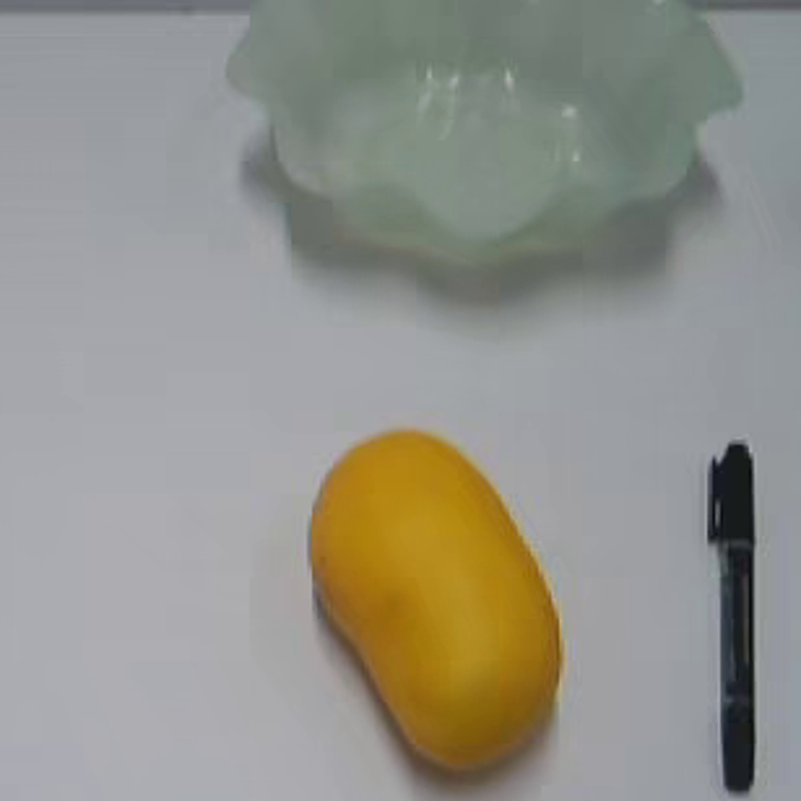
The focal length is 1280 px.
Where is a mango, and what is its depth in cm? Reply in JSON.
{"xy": [433, 586], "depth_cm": 36.8}
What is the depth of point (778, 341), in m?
0.510
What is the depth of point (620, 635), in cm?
42.1
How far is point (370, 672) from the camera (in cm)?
41.2
